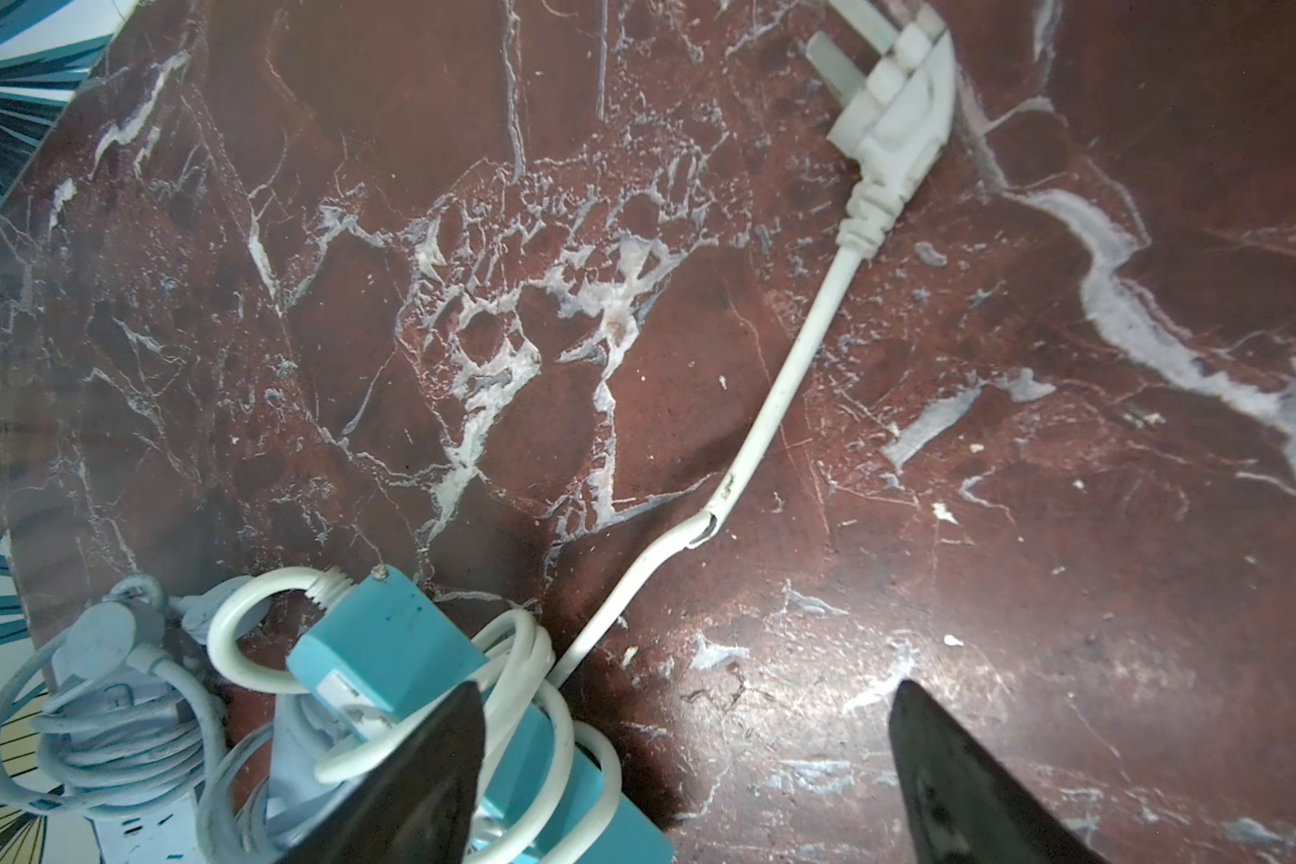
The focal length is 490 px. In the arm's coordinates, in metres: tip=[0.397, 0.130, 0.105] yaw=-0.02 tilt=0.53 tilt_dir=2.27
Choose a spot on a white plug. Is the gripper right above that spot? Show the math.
White plug: at (895, 129)
Spot straight below the gripper: (775, 558)
Gap right in the picture ≈ 0.035 m
Gap up in the picture ≈ 0.126 m
Picture right, in the arm's axes = (cos(yaw), sin(yaw)) = (cos(-0.02), sin(-0.02)) = (1.000, -0.020)
Picture up, in the arm's axes = (-sin(yaw), cos(yaw)) = (0.020, 1.000)
Move = gap right × picture right + gap up × picture up = 0.035 × (1.000, -0.020) + 0.126 × (0.020, 1.000) = (0.038, 0.125) m
Goal = tip + move = (0.397, 0.130) + (0.038, 0.125) = (0.435, 0.255) m
Length of the move = √(0.038² + 0.125²) = 0.131 m
Lined up (within 0.02 m)? 0.131 ≥ 0.02, so no
